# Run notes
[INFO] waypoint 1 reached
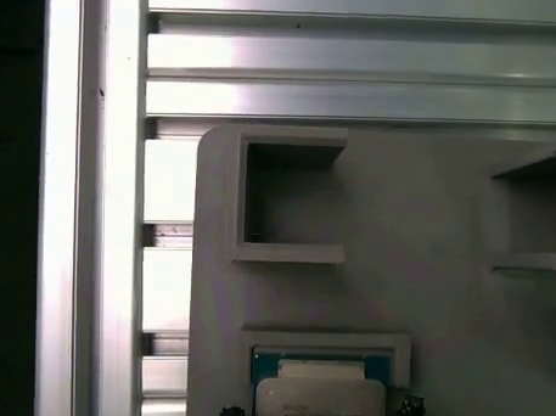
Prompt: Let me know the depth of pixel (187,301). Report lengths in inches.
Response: In camera coordinates, pixel (187,301) has a depth of 6.9 inches.

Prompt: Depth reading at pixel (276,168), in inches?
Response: The camera is separated from pixel (276,168) by 6.8 inches.

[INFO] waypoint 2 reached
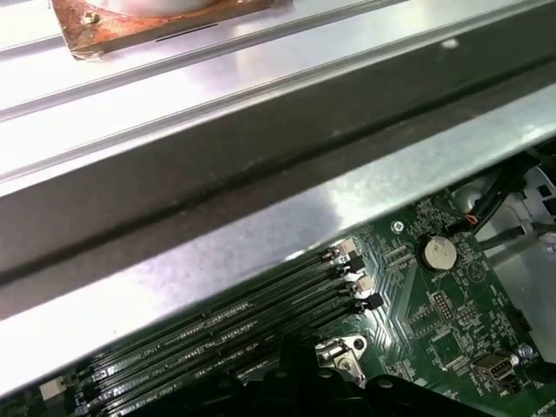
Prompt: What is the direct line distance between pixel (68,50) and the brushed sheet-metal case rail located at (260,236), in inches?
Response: A string stretched from pixel (68,50) to the brushed sheet-metal case rail located at (260,236) would measure 9.8 inches.

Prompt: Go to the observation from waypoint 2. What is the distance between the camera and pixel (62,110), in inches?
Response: Pixel (62,110) sits 8.4 inches from the camera.

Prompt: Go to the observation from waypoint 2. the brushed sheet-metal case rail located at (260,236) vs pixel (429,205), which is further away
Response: Between the brushed sheet-metal case rail located at (260,236) and pixel (429,205), the object deeper in the scene is pixel (429,205).

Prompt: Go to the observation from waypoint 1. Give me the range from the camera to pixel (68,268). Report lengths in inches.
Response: The scene depth at pixel (68,268) is 6.9 inches.

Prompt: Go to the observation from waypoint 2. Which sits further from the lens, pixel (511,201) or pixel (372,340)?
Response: Seen from the camera, of pixel (372,340) and pixel (511,201) the further one is pixel (511,201).

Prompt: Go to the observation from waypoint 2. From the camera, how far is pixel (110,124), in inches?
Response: Relative to the camera, pixel (110,124) sits at a depth of 8.5 inches.

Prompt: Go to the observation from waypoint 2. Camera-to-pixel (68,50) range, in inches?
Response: The camera's distance to pixel (68,50) comes out to 8.7 inches.

